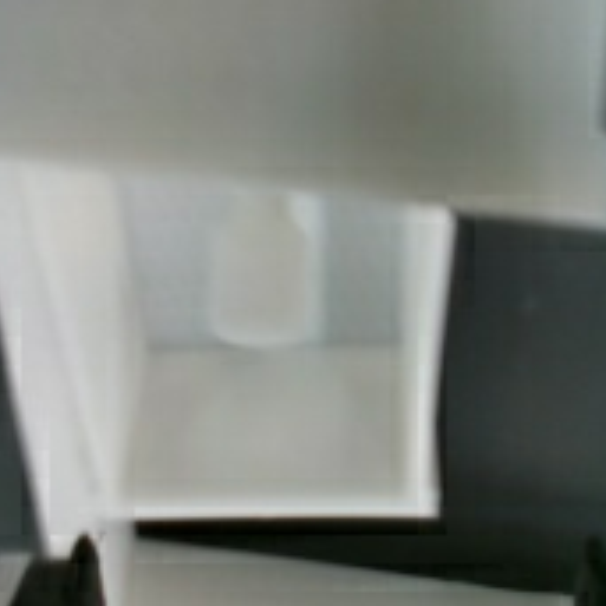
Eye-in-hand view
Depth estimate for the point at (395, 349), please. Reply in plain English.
The depth of the point at (395, 349) is 0.209 m.
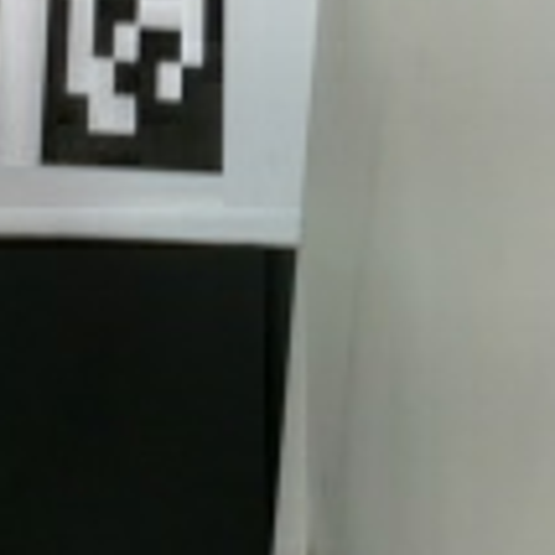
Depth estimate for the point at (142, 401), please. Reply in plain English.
The depth of the point at (142, 401) is 0.210 m.
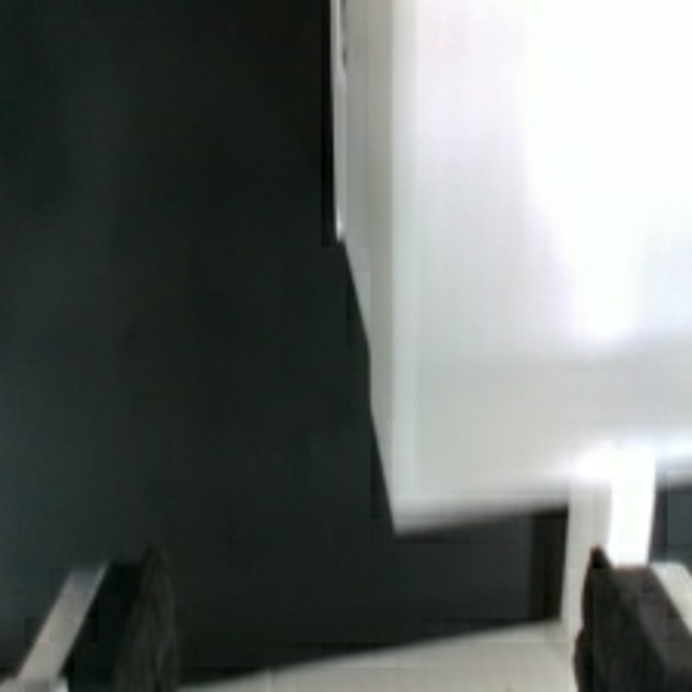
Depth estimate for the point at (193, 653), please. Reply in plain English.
The depth of the point at (193, 653) is 0.234 m.
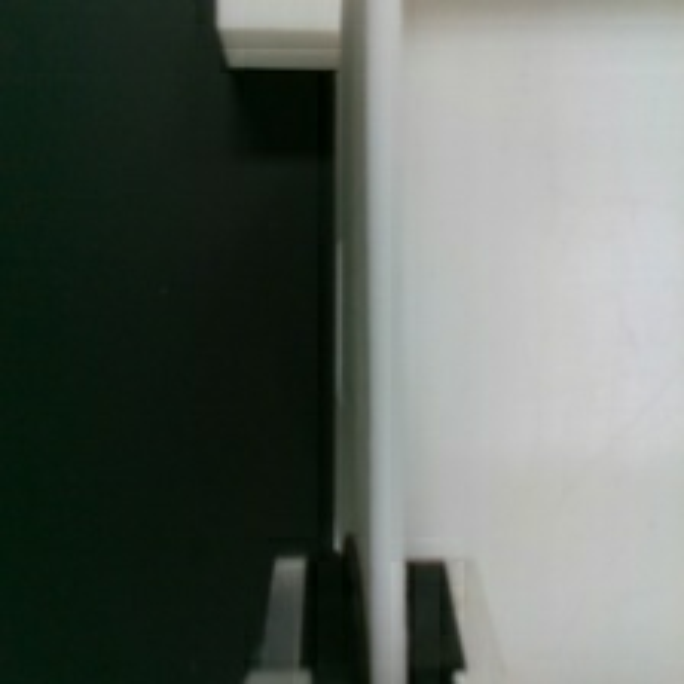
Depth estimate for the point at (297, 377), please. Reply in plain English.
The depth of the point at (297, 377) is 0.180 m.
